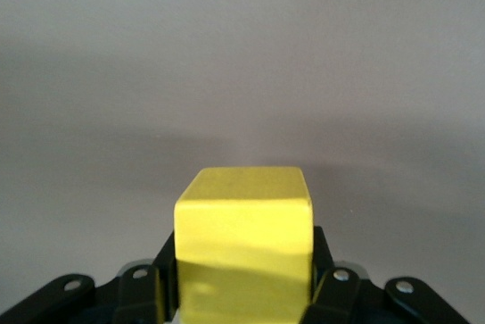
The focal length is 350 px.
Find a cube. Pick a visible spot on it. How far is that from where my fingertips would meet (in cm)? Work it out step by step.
Where the fingertips would meet: pixel (251, 245), depth ≈ 16.4 cm
Cube: pixel (242, 256), depth ≈ 12.5 cm
Forward = object depth - fingertip depth = 12.5 - 16.4 = -3.9 cm
Right of the fingertips ≈ 0.0 cm
Down from the fingertips ≈ -1.0 cm
Distance = √(forward² + right² + down²) = √((-3.9)² + 0.0² + (-1.0)²) = 4.0 cm
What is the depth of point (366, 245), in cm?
27.1
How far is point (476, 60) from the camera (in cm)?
23.9
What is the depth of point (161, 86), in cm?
25.6
